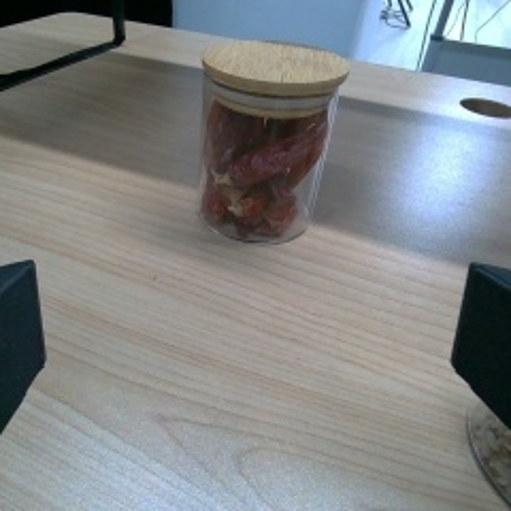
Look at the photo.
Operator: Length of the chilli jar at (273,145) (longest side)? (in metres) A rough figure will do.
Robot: It measures roughly 0.10 metres.
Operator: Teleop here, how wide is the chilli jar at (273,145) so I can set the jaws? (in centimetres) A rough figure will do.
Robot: Roughly 6 centimetres.
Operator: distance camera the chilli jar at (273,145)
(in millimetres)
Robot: Roughly 215 millimetres.
